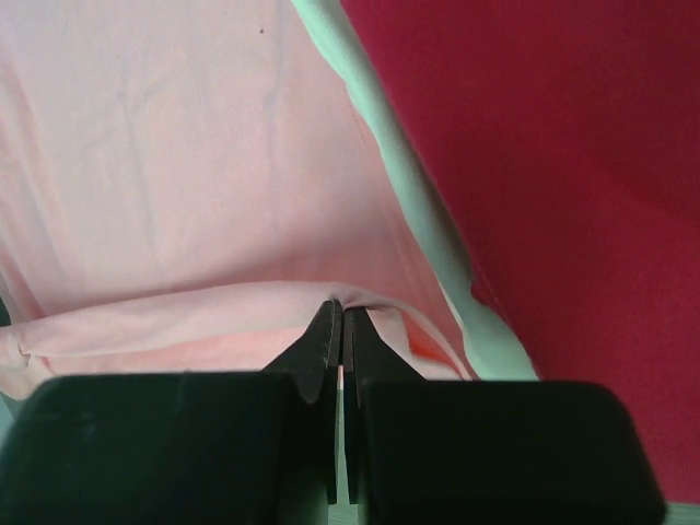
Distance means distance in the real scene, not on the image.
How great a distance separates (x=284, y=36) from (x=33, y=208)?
342 mm

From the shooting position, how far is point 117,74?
11.05 inches

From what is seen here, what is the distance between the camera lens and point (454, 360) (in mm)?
202

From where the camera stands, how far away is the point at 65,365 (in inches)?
15.48

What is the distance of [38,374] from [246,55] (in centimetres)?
38.1

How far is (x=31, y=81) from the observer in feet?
1.11

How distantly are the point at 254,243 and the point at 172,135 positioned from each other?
8.9cm

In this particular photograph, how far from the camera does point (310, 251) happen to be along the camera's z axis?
0.790 feet

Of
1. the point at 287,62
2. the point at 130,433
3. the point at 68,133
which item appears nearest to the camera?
the point at 130,433

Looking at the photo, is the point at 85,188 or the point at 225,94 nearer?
the point at 225,94

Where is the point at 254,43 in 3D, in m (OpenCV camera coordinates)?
(-0.050, -0.112, 0.217)

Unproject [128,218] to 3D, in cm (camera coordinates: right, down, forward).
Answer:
(-17.1, -3.4, 32.6)

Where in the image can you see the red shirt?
(547,164)

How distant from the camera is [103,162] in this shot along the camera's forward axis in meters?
0.32

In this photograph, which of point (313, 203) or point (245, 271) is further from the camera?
point (245, 271)

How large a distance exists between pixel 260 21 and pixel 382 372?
0.20 m

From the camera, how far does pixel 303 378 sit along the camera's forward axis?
0.08 m

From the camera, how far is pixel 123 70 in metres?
0.28
